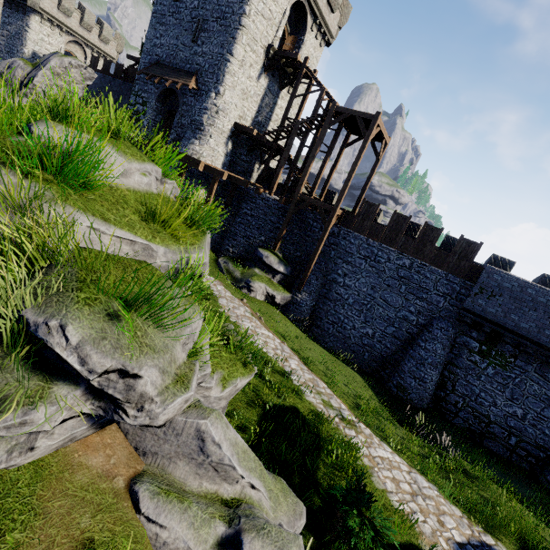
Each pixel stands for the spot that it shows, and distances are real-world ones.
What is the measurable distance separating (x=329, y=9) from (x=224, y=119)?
45.5 feet

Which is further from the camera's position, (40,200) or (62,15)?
(62,15)

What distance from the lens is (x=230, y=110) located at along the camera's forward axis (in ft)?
66.3

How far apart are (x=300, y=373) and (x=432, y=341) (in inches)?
380

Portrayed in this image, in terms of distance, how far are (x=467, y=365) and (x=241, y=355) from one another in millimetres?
15615

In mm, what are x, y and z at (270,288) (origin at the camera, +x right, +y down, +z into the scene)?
(-244, 873, 19579)

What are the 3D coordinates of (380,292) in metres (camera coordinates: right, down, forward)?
(6.78, 1.12, 18.42)

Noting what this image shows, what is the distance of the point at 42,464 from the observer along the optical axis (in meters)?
2.62

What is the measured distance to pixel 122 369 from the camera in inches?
99.0

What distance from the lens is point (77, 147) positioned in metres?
3.92

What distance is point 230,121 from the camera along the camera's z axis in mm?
20542

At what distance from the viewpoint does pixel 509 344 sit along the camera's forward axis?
50.1 feet

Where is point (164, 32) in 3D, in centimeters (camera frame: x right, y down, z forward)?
(-835, -1847, 2193)

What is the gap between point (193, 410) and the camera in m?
3.40

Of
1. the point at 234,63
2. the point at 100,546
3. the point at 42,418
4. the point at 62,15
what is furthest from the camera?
the point at 62,15

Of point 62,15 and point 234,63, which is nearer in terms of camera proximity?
point 234,63

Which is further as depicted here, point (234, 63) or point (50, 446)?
point (234, 63)

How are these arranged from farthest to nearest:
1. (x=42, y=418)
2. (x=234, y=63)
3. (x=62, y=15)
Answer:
(x=62, y=15), (x=234, y=63), (x=42, y=418)

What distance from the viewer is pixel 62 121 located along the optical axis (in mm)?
4482

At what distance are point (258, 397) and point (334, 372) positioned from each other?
758 centimetres

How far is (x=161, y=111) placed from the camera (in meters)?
23.4

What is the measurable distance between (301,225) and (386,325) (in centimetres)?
882

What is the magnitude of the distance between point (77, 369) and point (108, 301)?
2.08 ft
